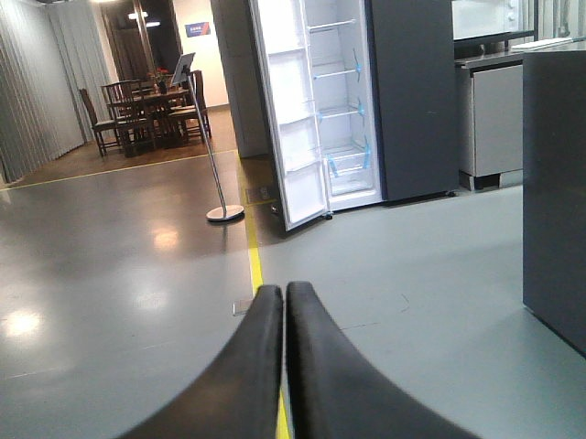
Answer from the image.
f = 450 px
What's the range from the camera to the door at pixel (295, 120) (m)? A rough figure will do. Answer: 2.5
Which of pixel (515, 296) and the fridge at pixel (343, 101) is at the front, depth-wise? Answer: pixel (515, 296)
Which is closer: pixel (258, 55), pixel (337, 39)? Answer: pixel (258, 55)
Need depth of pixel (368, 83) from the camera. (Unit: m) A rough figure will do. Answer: 2.7
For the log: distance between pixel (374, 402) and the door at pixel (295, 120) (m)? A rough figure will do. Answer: 2.4
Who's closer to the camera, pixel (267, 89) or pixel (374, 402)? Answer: pixel (374, 402)
